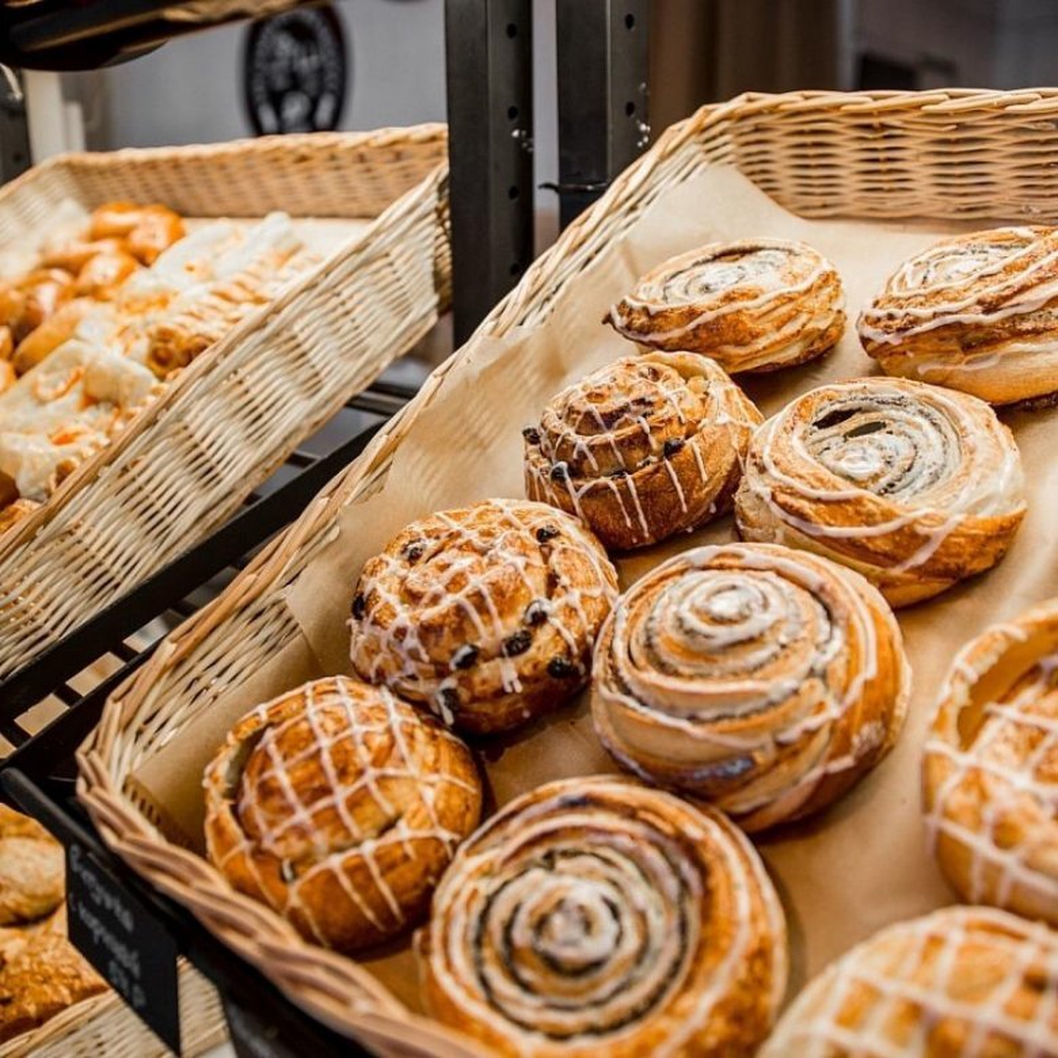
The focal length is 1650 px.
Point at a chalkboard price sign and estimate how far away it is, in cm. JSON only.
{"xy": [124, 942], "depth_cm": 53.8}
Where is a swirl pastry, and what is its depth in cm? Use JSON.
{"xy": [606, 928], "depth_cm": 47.4}
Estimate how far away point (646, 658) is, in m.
0.543
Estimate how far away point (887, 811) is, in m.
0.528
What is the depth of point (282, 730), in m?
0.557
